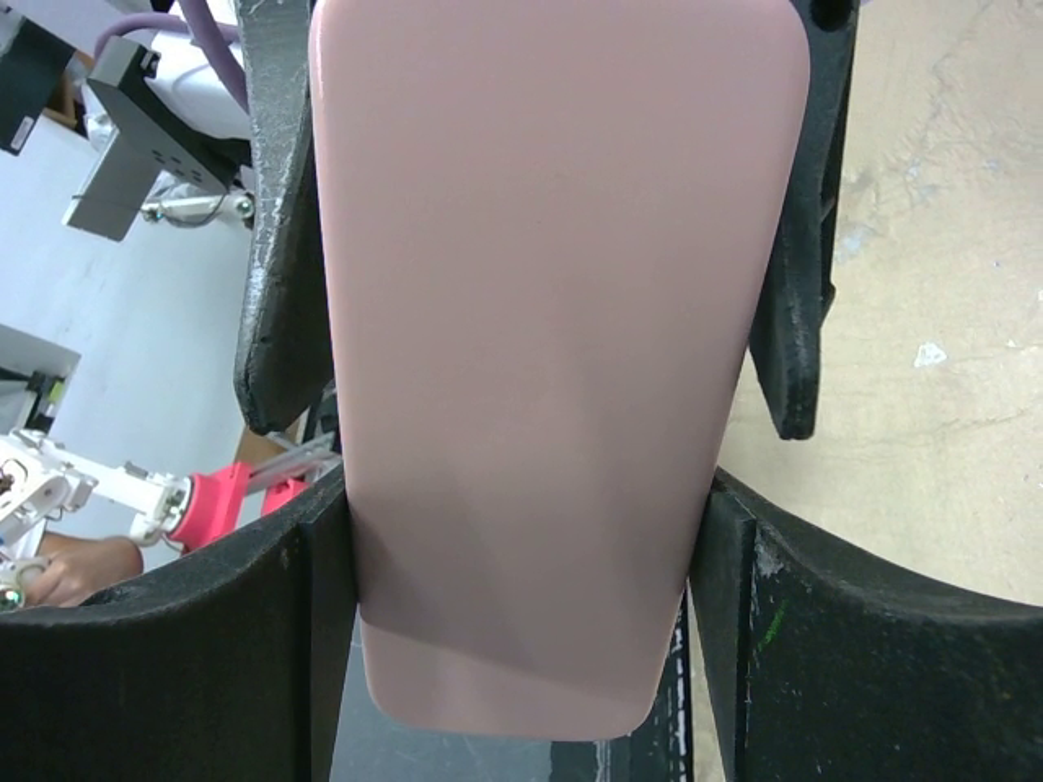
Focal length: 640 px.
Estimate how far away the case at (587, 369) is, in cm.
10.3
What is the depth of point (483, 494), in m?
0.11
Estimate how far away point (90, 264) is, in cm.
218.9
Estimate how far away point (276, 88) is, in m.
0.14
